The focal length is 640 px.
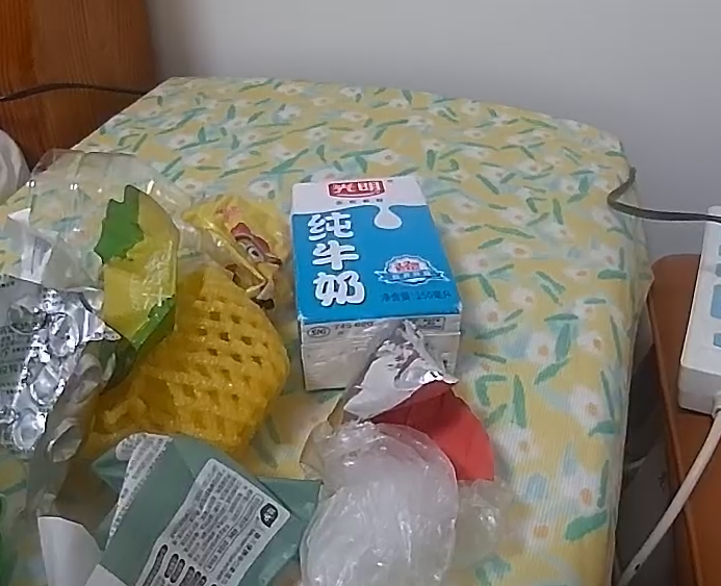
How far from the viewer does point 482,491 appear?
0.213m

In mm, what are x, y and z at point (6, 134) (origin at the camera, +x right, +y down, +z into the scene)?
(-278, -143, 454)

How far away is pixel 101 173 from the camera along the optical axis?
413 mm

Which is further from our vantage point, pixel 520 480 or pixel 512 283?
pixel 512 283

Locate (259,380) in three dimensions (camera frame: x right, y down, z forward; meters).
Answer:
(-0.036, 0.030, 0.223)

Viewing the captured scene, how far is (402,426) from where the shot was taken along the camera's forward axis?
201 mm

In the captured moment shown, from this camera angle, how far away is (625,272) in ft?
1.145

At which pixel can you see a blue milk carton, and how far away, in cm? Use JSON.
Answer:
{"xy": [375, 280], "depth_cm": 25.6}

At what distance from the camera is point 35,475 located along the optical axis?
0.600ft

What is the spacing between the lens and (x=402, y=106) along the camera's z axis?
19.33 inches

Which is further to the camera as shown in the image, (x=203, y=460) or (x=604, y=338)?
(x=604, y=338)

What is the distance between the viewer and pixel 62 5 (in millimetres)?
437

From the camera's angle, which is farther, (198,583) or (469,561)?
(469,561)

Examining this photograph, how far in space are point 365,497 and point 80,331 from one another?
0.125m

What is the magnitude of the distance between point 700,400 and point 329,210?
22.3cm

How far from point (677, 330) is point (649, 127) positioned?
198 millimetres

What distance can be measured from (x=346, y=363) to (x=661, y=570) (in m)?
0.223

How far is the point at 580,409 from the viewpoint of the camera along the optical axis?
10.19 inches
